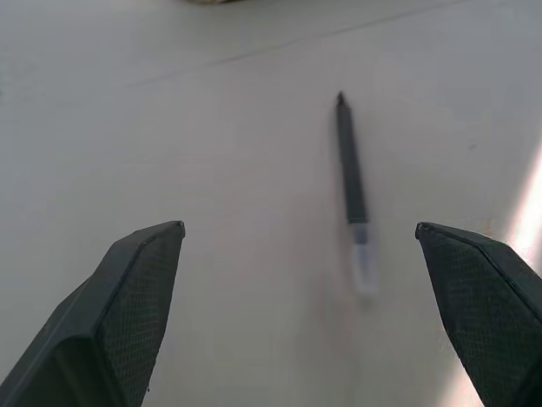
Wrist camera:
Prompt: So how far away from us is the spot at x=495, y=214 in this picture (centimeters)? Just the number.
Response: 15.9

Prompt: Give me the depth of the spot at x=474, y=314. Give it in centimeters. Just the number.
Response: 7.4

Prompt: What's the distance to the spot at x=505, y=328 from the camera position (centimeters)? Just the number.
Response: 6.4

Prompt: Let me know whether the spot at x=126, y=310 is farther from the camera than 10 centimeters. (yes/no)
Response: no

